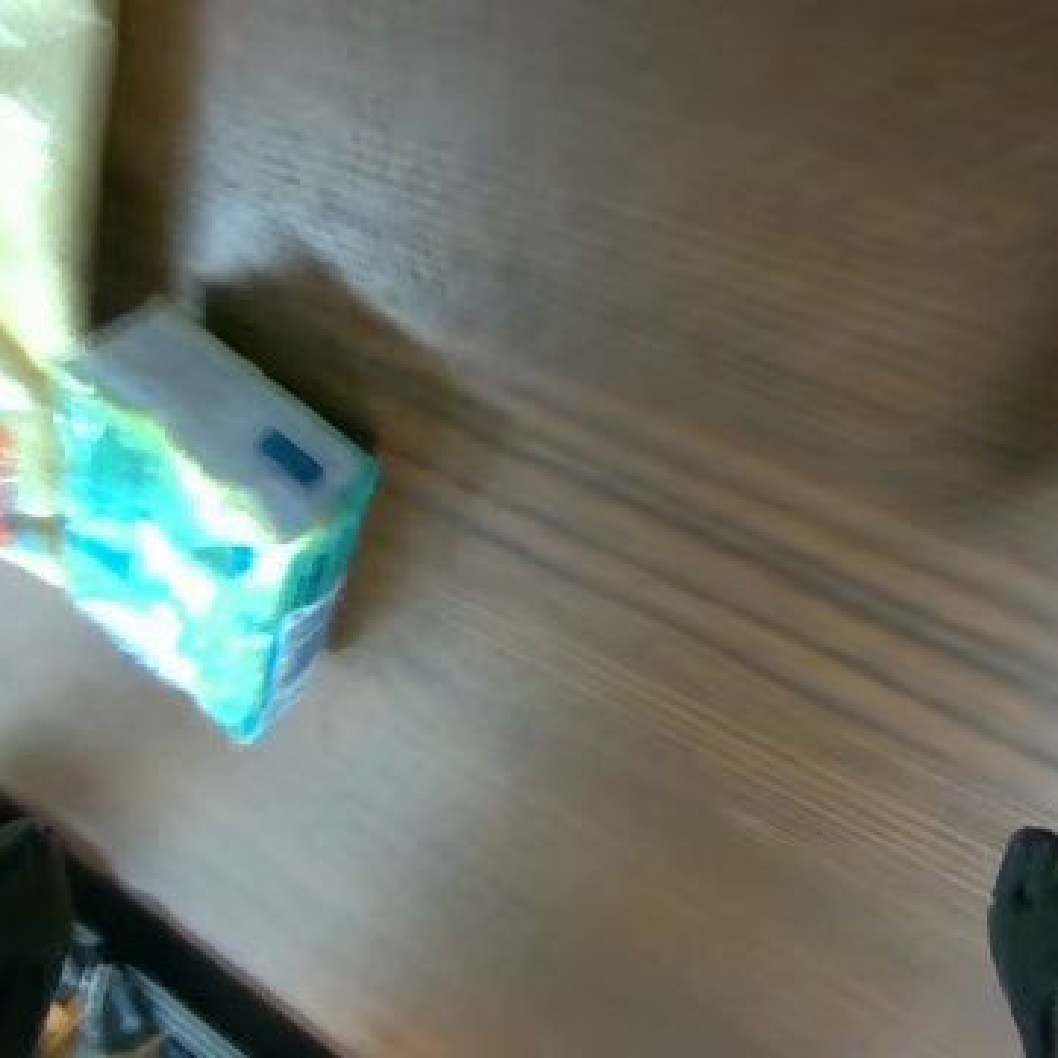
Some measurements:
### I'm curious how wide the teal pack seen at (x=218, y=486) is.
around 59 millimeters

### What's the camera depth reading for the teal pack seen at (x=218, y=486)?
around 151 millimeters

